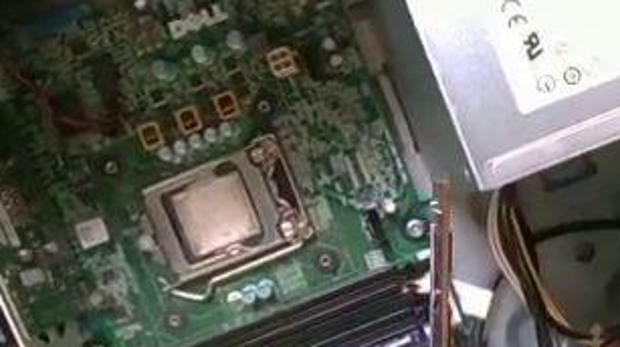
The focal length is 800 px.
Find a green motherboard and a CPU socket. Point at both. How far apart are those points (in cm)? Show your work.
Green motherboard: pixel (168, 162), depth ≈ 36.1 cm
CPU socket: pixel (227, 216), depth ≈ 36.0 cm
Gap across the image ≈ 3.7 cm
Depth gap = 36.1 − 36.0 = 0.1 cm
Distance = √(gap across the image² + depth gap²) = √(3.7² + 0.1²) = 3.7 cm
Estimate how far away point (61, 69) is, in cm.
35.9
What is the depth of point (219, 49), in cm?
35.8
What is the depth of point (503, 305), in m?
0.38
